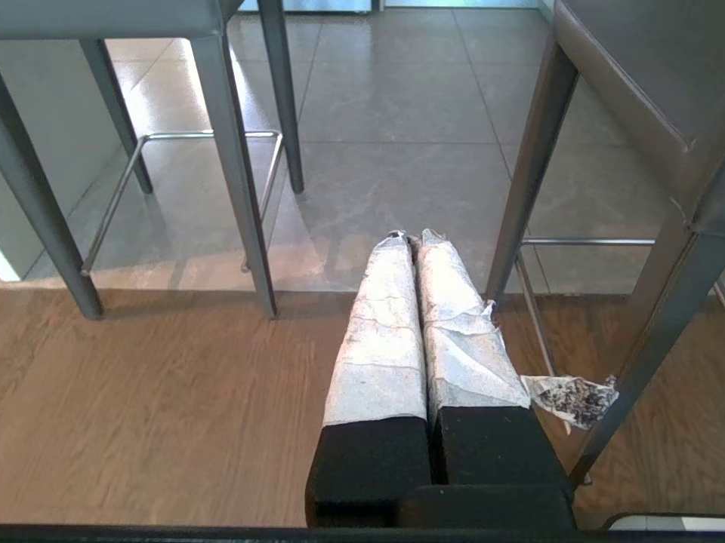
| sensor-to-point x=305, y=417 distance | 0.80 metres |
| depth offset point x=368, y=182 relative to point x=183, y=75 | -0.45 metres |
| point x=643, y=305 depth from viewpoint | 0.40 metres |
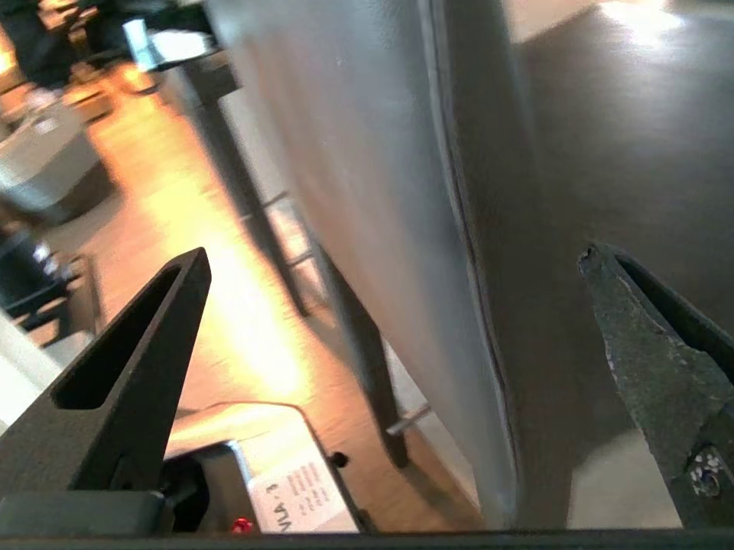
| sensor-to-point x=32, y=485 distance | 0.06 metres |
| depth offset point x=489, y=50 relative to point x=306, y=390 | -0.82 metres |
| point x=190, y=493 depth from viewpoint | 0.63 metres |
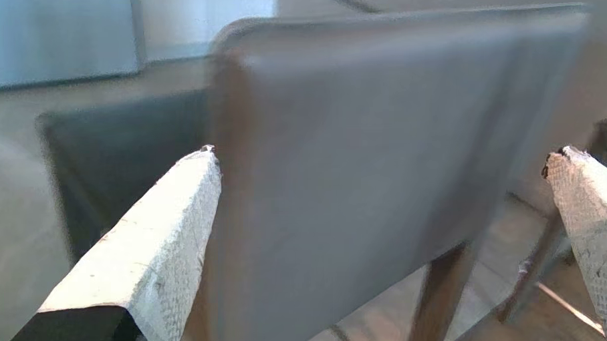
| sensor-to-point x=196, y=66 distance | 2.18 metres |
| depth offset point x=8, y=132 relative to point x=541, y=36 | 1.21 metres |
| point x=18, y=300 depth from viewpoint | 0.97 metres |
